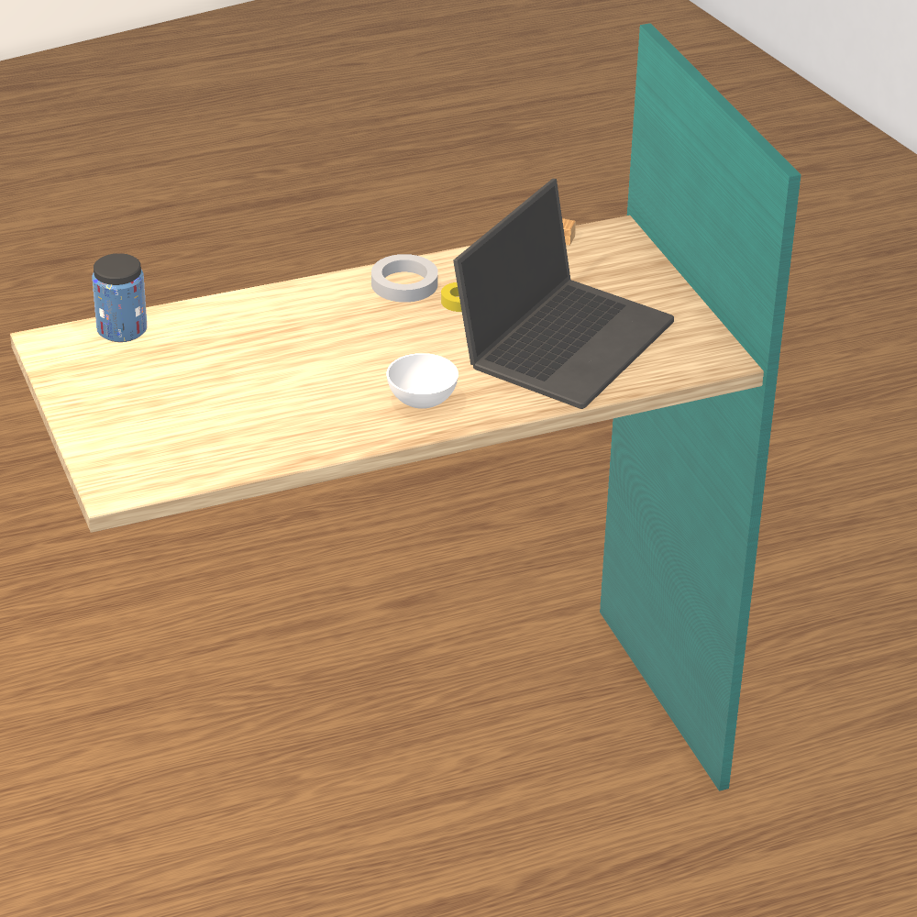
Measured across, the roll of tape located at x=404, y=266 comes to 0.4 feet.
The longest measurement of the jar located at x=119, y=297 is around 0.5 feet.
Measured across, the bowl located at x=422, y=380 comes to 0.4 feet.
